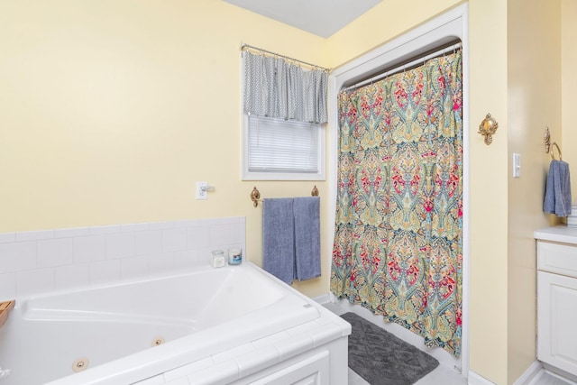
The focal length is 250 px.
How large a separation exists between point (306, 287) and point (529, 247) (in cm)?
162

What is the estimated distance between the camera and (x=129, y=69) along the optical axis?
1.59 meters

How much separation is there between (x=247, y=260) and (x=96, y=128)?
1340 mm

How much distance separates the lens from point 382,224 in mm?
2008

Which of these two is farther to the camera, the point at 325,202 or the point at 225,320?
the point at 325,202

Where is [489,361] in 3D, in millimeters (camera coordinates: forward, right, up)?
(1365, 1088, -914)

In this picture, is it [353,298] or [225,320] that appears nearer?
[225,320]

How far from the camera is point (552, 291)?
4.71 ft

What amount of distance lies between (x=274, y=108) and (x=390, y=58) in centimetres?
96

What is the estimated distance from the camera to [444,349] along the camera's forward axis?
1.63 metres

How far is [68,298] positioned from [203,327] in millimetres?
759

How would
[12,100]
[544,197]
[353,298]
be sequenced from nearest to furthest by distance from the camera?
[12,100], [544,197], [353,298]

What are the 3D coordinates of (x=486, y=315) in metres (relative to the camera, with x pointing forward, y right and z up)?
(1.38, 1.08, -0.67)

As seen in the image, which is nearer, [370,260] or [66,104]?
[66,104]

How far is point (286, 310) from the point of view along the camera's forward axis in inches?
44.8

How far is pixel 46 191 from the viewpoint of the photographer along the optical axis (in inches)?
55.2

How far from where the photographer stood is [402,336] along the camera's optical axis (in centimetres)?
189

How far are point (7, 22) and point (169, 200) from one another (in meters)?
1.21

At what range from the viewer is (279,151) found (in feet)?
7.23

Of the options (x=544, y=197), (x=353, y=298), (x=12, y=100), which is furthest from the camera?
(x=353, y=298)

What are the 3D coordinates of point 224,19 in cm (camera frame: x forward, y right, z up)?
(190, -49, 131)

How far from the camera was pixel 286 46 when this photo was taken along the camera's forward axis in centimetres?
217

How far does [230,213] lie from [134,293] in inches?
31.0
